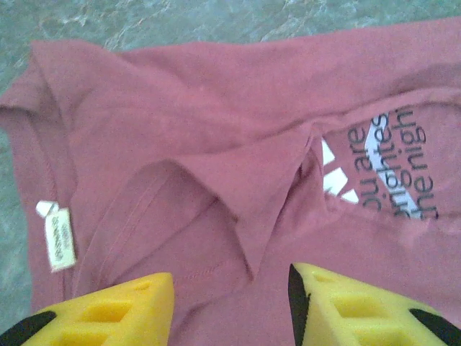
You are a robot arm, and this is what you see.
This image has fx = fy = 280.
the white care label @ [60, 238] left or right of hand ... left
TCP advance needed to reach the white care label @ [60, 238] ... 87 mm
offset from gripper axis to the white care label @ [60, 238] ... left: 119 mm, then down: 55 mm
